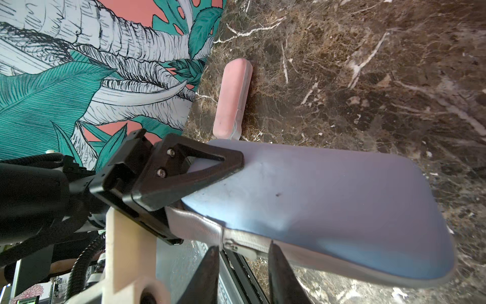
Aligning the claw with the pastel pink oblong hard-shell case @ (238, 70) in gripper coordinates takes 0.3in to the left and 3.1in up.
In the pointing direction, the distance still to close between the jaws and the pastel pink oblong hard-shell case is 13.9in.
